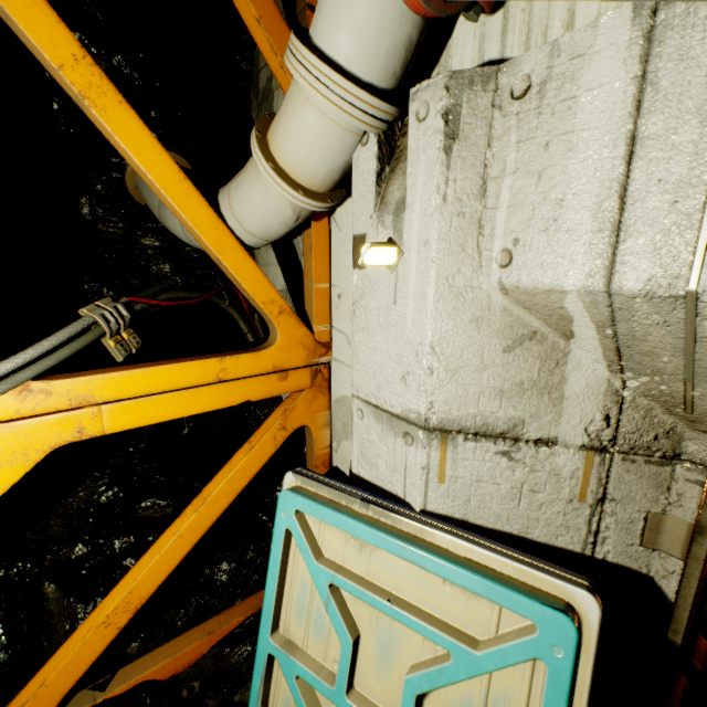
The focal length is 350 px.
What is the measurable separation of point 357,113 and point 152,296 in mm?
1955

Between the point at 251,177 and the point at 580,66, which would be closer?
the point at 580,66

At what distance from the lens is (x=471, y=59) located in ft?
5.85

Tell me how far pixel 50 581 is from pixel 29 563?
0.23m

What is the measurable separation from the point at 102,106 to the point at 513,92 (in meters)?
2.10

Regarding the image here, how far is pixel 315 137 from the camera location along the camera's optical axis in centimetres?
181

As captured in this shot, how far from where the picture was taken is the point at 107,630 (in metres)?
2.47

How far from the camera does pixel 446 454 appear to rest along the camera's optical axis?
181cm

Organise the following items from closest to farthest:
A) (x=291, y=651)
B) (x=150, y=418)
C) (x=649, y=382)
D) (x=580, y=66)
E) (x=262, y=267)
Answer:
(x=580, y=66), (x=649, y=382), (x=291, y=651), (x=150, y=418), (x=262, y=267)

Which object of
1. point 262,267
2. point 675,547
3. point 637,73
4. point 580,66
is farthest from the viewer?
point 262,267

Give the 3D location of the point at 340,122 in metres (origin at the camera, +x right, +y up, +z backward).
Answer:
(-0.06, 1.15, -1.75)

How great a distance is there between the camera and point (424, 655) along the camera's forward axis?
1641 millimetres

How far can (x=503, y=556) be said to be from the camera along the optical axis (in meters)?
1.53

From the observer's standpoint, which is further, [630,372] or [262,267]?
[262,267]

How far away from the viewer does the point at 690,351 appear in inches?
47.2

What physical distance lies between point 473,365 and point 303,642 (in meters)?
1.82

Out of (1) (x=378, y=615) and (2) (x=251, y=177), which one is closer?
(1) (x=378, y=615)

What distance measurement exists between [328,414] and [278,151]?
217cm

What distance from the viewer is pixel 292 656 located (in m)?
1.94

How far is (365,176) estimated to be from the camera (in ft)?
6.23

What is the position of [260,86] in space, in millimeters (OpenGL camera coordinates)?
(-943, 2694, -3570)

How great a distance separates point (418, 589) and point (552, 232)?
65.7 inches

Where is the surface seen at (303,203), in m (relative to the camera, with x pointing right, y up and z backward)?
(-0.29, 0.87, -2.06)
